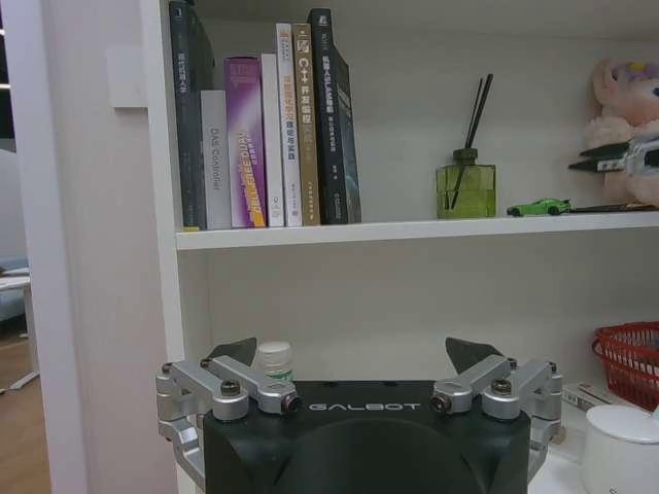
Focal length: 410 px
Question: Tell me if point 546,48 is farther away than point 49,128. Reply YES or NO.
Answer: YES

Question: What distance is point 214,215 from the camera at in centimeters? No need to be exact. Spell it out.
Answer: Fifty centimetres

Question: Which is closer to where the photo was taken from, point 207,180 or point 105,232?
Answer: Point 207,180

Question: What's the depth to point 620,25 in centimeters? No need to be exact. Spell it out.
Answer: Seventy centimetres

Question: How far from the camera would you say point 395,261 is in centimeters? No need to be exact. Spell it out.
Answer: Seventy-one centimetres

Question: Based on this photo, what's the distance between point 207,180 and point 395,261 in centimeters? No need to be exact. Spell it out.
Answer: Thirty-six centimetres

